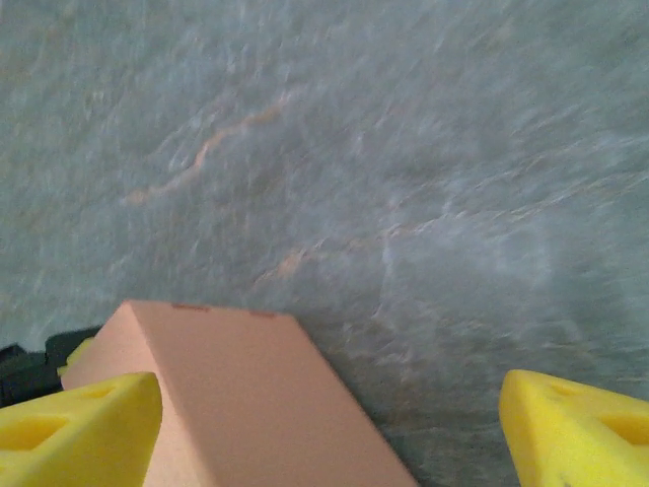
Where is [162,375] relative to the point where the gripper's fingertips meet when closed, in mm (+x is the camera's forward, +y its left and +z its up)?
(30, 52, -7)

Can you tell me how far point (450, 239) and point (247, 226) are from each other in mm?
128

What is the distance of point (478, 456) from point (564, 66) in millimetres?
171

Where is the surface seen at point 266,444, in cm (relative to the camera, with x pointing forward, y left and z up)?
(12.4, 2.0, -6.5)

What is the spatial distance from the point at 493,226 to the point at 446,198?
25 millimetres

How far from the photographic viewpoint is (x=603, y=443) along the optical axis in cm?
6.1

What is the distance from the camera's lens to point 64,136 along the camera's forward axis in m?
0.395

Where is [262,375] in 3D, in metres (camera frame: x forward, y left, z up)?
(0.151, 0.025, -0.052)

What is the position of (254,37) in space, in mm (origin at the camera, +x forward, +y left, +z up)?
(270, 51, 139)

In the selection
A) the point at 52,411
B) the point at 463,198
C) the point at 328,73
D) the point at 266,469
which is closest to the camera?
the point at 52,411

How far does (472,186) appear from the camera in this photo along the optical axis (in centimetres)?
18.3

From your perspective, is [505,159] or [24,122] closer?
[505,159]

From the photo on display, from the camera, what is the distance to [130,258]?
1.026ft

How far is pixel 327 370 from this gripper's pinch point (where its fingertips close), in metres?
0.097

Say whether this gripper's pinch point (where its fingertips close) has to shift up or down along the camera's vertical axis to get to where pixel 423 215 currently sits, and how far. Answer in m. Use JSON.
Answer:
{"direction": "up", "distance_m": 0.047}

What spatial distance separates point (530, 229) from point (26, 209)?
0.480m

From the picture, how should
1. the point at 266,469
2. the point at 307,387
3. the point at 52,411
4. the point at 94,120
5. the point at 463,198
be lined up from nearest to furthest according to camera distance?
the point at 52,411 → the point at 266,469 → the point at 307,387 → the point at 463,198 → the point at 94,120

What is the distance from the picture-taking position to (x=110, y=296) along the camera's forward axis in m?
0.320

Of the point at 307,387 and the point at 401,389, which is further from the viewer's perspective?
the point at 401,389

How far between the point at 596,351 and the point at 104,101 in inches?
16.18

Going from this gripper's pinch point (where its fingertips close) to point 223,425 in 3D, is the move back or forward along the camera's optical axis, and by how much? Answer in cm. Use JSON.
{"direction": "forward", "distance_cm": 2.7}

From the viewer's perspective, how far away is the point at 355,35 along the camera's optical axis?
0.745 feet

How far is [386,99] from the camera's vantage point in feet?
0.694

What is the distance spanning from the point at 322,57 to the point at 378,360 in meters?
0.177

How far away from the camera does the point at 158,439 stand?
0.118 meters

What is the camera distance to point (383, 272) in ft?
0.658
